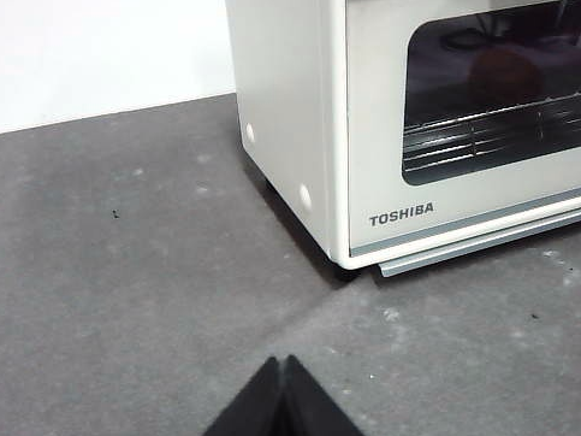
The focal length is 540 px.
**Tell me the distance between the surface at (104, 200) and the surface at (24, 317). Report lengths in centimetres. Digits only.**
16.4

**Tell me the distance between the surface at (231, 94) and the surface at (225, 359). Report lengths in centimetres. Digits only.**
50.7

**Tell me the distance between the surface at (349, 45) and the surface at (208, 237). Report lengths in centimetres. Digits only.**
20.6

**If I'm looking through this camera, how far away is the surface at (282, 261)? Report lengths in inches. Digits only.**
15.2

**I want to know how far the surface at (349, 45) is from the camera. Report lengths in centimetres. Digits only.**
26.7

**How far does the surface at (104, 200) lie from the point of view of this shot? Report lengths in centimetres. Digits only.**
49.5

